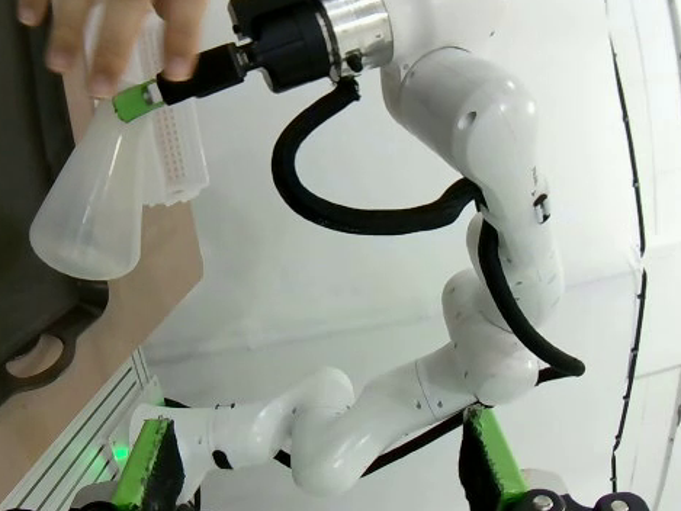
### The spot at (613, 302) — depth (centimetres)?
Approximately 154.4 centimetres.

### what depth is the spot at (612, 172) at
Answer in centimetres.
Approximately 142.3 centimetres.

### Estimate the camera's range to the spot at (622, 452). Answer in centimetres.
Approximately 175.4 centimetres.

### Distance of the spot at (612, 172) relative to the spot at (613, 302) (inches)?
Approximately 16.6 inches.

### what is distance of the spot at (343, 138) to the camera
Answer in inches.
Approximately 57.6 inches.

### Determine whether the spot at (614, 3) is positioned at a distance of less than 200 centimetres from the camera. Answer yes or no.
Yes.

